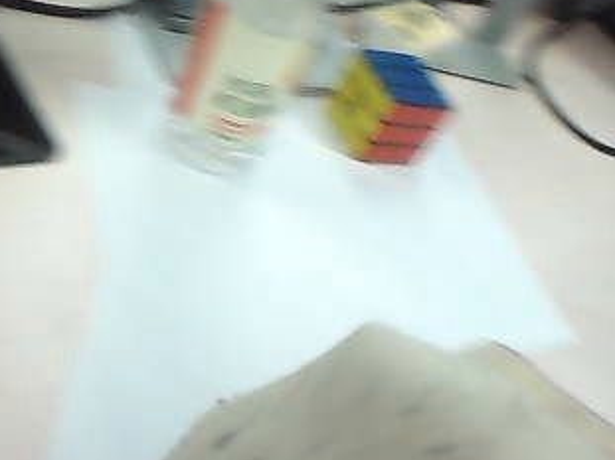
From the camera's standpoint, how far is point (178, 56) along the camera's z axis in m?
0.615

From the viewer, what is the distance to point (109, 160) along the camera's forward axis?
0.520 m

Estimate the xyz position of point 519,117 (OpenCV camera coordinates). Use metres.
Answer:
(0.187, -0.100, 0.787)

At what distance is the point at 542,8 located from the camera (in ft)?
3.238

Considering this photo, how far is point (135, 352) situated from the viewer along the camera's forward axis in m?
0.440

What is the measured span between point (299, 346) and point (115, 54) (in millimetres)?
239

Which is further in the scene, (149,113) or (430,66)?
(430,66)

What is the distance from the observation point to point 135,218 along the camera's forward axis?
0.499m

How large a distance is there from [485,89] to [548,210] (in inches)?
5.71

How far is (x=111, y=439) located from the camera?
0.404 meters

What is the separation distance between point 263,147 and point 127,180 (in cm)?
11.0

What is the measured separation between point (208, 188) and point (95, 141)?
71mm

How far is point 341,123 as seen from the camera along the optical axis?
0.635m

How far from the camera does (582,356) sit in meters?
0.595

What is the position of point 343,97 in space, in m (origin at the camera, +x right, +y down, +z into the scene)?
(0.025, -0.094, 0.634)

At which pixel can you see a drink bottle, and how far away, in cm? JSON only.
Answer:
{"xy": [252, 14], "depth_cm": 47.8}

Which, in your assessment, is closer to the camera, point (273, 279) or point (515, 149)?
point (273, 279)

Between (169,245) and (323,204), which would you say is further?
(323,204)
